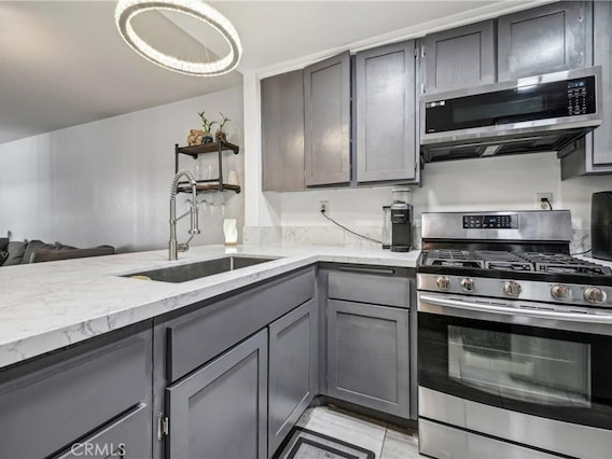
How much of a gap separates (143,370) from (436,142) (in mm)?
1644

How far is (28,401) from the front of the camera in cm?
50

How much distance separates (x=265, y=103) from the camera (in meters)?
2.26

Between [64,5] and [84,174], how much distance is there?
8.63 ft

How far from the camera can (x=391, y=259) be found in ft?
4.97

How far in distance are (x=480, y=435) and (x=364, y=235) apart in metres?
1.32

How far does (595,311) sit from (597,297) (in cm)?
6

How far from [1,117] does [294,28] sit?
4.19 meters

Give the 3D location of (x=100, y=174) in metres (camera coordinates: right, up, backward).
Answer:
(-2.62, 0.71, -3.65)

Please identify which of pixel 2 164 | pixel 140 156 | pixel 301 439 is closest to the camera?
pixel 301 439

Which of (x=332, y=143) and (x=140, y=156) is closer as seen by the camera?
(x=332, y=143)

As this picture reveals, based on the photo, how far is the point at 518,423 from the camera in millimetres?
1203

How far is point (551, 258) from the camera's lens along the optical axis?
1438 millimetres

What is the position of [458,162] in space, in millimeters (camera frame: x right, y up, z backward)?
(1045, 462, -1935)

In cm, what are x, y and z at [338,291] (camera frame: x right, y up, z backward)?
(19, -36, -165)

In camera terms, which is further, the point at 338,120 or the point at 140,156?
the point at 140,156

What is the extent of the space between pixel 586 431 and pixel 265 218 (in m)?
2.11

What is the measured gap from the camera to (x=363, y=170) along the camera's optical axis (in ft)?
6.27

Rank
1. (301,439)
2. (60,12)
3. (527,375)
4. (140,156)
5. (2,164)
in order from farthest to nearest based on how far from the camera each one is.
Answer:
1. (2,164)
2. (140,156)
3. (60,12)
4. (301,439)
5. (527,375)

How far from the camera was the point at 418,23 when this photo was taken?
5.58 ft

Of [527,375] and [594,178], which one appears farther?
[594,178]

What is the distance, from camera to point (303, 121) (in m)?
2.09

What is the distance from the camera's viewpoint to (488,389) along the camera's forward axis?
1.27m
